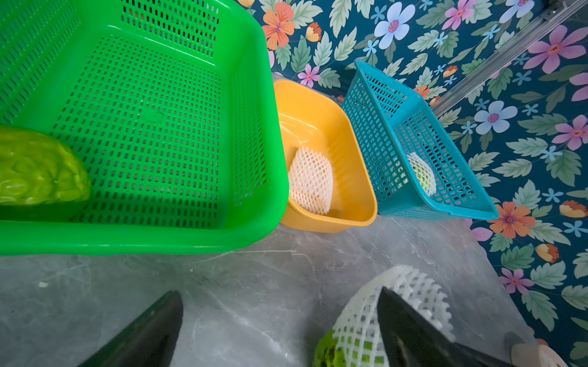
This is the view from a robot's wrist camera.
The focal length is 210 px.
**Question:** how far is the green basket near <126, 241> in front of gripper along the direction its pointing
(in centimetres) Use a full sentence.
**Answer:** The green basket near <126, 241> lies ahead of the gripper tips, along the gripper axis, by 2.9 centimetres.

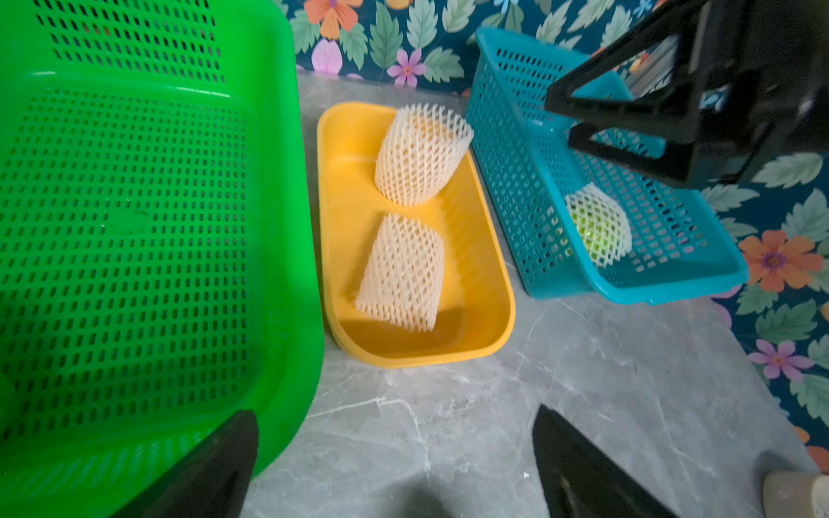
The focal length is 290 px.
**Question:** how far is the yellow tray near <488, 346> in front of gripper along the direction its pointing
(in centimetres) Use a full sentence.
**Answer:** The yellow tray near <488, 346> lies ahead of the gripper tips, along the gripper axis, by 11.0 centimetres.

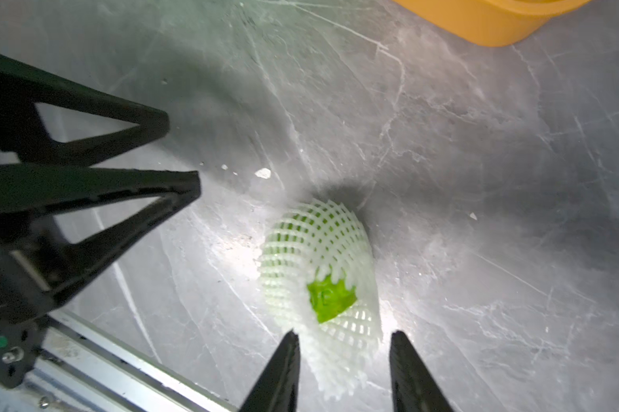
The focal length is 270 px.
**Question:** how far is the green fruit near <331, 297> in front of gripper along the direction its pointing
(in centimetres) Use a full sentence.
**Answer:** The green fruit near <331, 297> lies ahead of the gripper tips, along the gripper axis, by 5.8 centimetres.

